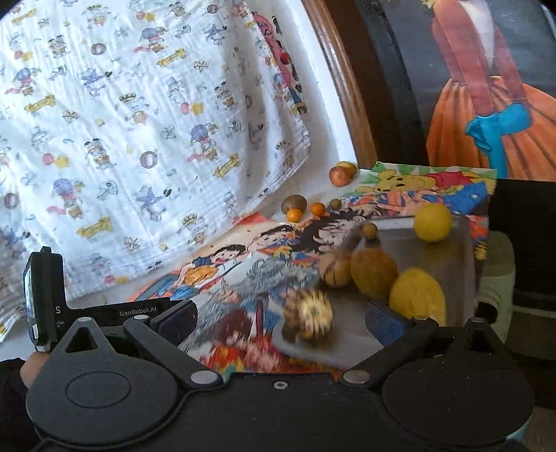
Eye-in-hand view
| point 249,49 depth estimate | 0.54m |
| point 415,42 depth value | 0.58m |
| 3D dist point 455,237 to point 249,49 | 0.63m |
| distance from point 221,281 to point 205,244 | 0.14m |
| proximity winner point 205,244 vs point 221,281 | point 221,281 |
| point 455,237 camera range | 0.31m |
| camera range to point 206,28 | 0.44m |
